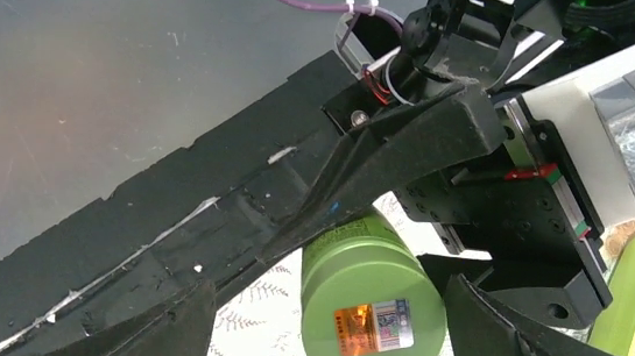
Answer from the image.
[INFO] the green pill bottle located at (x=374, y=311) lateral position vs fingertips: 0.014 m right
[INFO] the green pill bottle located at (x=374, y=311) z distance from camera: 0.150 m
